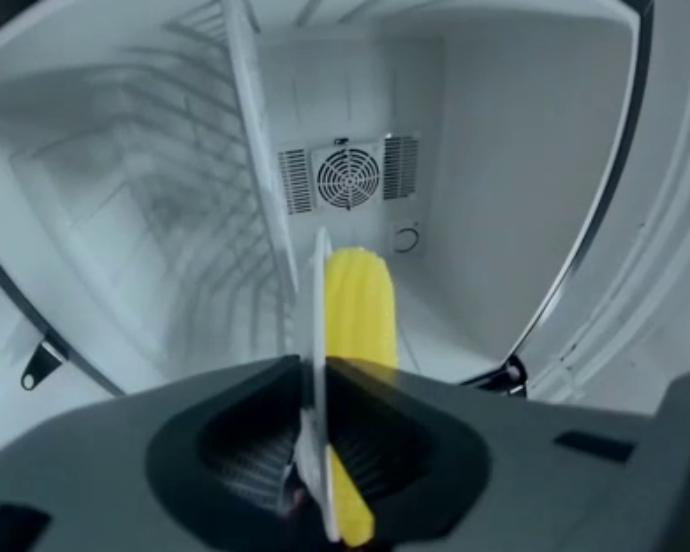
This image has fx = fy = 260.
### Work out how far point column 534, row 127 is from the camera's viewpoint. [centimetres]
18.1 centimetres

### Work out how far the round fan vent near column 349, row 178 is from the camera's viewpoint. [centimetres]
31.7 centimetres

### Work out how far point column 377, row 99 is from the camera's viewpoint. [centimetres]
26.1 centimetres

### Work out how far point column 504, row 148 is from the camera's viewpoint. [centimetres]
22.3 centimetres

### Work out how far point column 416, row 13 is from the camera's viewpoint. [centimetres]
14.0 centimetres

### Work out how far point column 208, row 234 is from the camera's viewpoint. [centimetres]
33.3 centimetres

